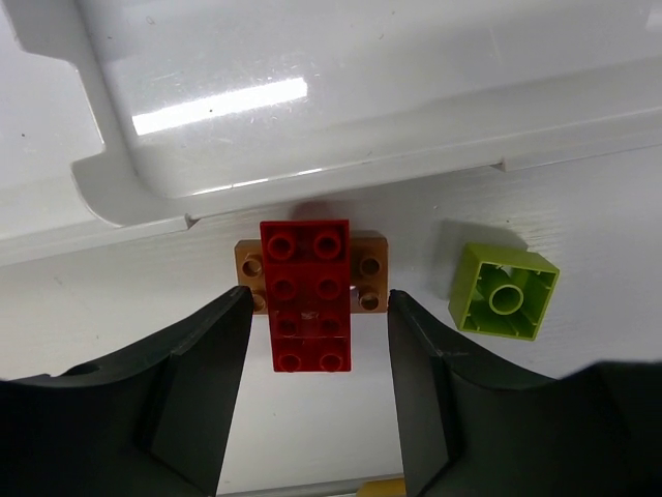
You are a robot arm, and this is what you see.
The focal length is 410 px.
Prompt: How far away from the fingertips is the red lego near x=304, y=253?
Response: Looks like 1.7 cm.

